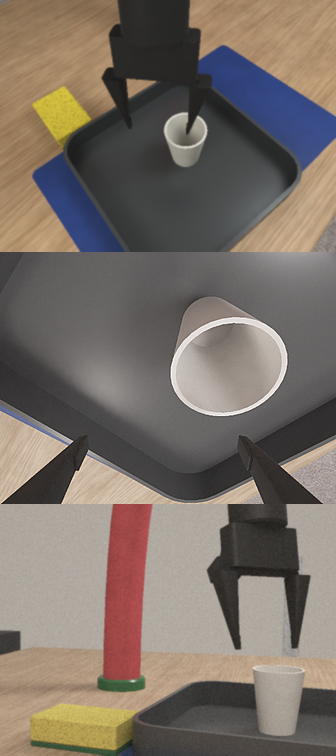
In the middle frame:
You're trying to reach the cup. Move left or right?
right

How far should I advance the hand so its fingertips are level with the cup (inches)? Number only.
3.2

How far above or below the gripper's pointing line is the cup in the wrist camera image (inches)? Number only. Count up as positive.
0.8

